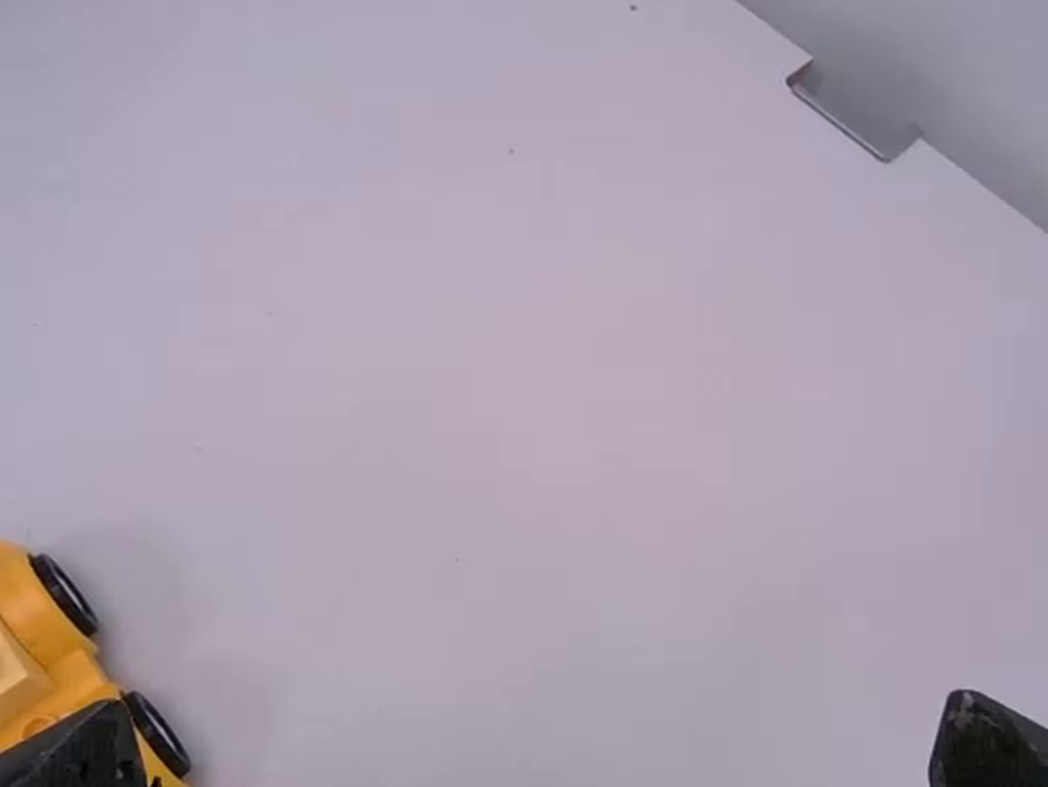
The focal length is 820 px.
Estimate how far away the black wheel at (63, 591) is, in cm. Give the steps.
Physical size: about 2.6 cm
Opposite edges: (36, 555), (95, 633)
Apparent size = sqrt((95 - 36)^2 + (633 - 555)^2) = 98 px
Depth = focal length * physical size / apparent size = 820 * 2.6 / 98 = 21.8 cm
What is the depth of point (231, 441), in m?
0.265
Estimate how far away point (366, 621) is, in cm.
24.6
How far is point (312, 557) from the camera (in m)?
0.252
